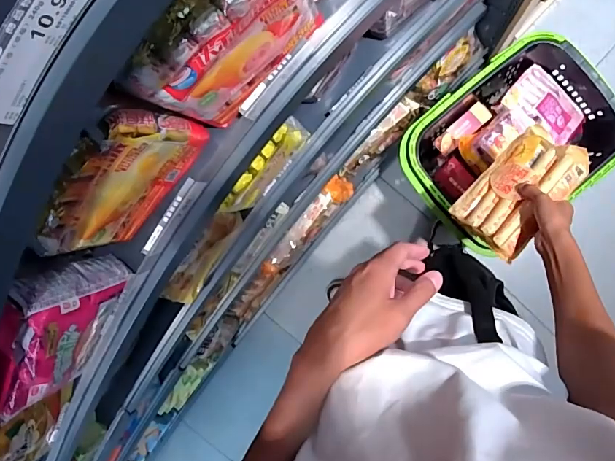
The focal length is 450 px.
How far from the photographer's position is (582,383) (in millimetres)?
360

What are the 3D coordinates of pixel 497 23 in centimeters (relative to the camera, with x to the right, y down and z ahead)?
(47.4, -57.5, 103.5)

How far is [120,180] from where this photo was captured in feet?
1.304

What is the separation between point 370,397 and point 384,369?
0.085 feet

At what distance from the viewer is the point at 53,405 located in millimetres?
517

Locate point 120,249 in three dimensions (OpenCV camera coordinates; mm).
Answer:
(-230, 15, 517)

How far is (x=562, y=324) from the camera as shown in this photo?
1.419 ft

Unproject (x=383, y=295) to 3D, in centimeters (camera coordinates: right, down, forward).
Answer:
(6.1, 5.2, 35.5)

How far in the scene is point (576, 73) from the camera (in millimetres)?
902

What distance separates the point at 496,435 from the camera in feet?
0.810

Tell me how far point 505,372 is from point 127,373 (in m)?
0.761

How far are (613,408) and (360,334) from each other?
25.8 cm

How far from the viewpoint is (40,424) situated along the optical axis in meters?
0.485

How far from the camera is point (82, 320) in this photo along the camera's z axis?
1.378 feet

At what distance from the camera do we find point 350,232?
146.3 centimetres

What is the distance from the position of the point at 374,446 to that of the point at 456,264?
1.195 feet

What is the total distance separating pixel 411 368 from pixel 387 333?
0.036 m
